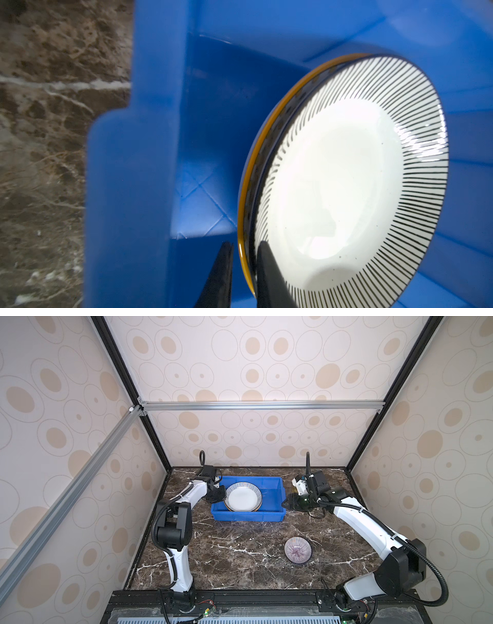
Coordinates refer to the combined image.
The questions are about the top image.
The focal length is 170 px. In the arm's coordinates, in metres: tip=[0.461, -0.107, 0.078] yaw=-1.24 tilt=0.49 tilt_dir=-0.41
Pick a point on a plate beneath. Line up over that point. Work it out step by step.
Plate beneath: pixel (249, 192)
Spot straight below the gripper: (242, 254)
Error right in the picture ≈ 0.003 m
Error up in the picture ≈ 0.032 m
Picture right, in the arm's axes = (cos(yaw), sin(yaw)) = (cos(-1.24), sin(-1.24)) = (0.325, -0.946)
Picture up, in the arm's axes = (-sin(yaw), cos(yaw)) = (0.946, 0.325)
Move = error right × picture right + error up × picture up = 0.003 × (0.325, -0.946) + 0.032 × (0.946, 0.325) = (0.031, 0.008) m
Target = tip + move = (0.461, -0.107) + (0.031, 0.008) = (0.492, -0.099) m
Length of the move = √(0.031² + 0.008²) = 0.032 m
Lined up before the move (within 0.02 m)? 0.032 ≥ 0.02, so no
